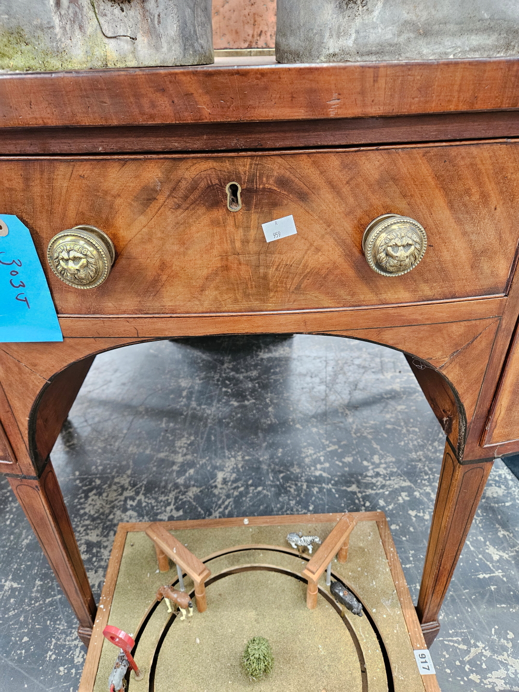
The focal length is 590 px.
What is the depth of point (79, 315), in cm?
52.3
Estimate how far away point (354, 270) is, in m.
0.507
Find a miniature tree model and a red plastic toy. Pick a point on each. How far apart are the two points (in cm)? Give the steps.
Miniature tree model: pixel (257, 657), depth: about 67.7 cm
Red plastic toy: pixel (123, 645), depth: about 64.2 cm
Offset across the image: about 14.9 cm
Depth offset = 67.7 - 64.2 = 3.5 cm
Distance = sqrt(offset across the image^2 + depth offset^2) = sqrt(14.9^2 + 3.5^2) = 15.3 cm
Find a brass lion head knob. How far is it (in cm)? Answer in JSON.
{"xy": [81, 256], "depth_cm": 46.1}
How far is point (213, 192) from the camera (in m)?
0.470
